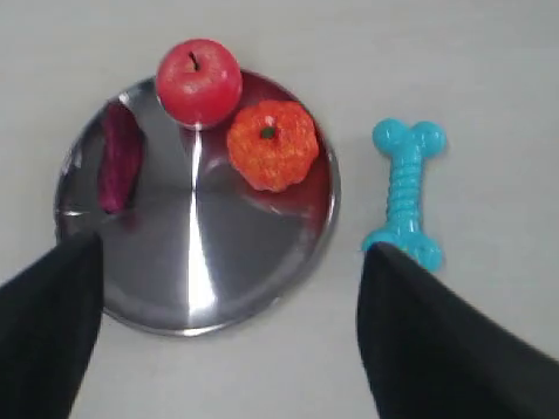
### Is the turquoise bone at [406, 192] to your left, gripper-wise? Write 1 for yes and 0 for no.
0

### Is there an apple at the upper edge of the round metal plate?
Yes, there is.

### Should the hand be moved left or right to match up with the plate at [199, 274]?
left

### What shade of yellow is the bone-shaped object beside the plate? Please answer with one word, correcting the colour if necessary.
Turquoise

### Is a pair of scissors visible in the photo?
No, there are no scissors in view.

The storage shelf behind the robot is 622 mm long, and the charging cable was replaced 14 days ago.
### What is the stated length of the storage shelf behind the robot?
The storage shelf is stated to be 622 mm long.

